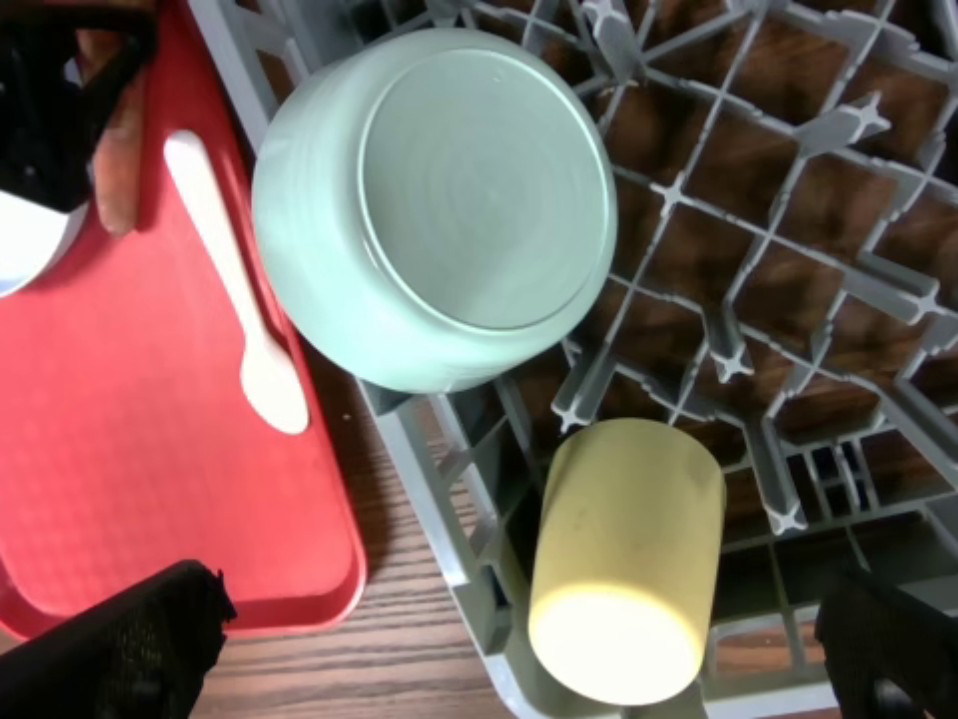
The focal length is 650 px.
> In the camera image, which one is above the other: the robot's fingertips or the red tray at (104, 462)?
In the camera image, the red tray at (104, 462) is above the robot's fingertips.
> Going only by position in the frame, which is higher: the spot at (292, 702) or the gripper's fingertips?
The gripper's fingertips are higher in the frame.
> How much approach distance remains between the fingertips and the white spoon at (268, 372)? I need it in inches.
8.7 in ahead.
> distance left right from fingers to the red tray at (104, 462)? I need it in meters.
Roughly 0.248 m to the left.
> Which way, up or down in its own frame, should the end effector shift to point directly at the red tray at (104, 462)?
In the end effector's frame, the vertical direction toward the red tray at (104, 462) is down.
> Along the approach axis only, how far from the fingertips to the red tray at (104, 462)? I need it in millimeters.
About 250 mm, forward only.
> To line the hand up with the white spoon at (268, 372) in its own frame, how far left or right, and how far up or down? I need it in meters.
Shift 0.127 m to the left and 0.071 m down.
